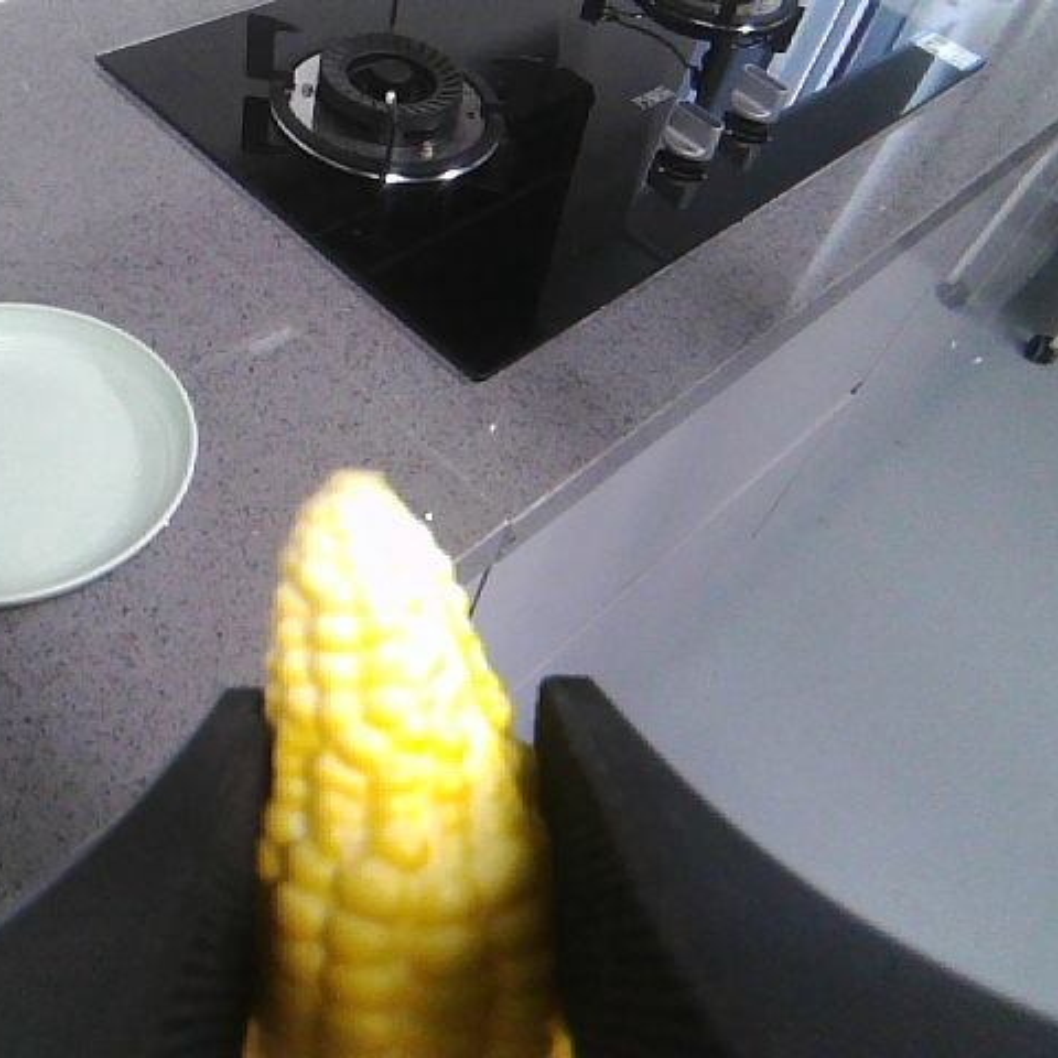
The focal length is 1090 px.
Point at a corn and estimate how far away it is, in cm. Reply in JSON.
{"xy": [406, 880], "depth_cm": 8.9}
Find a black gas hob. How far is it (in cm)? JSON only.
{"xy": [499, 164], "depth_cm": 82.5}
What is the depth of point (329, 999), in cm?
6.5
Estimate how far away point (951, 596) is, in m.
1.765
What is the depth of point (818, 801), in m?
1.501
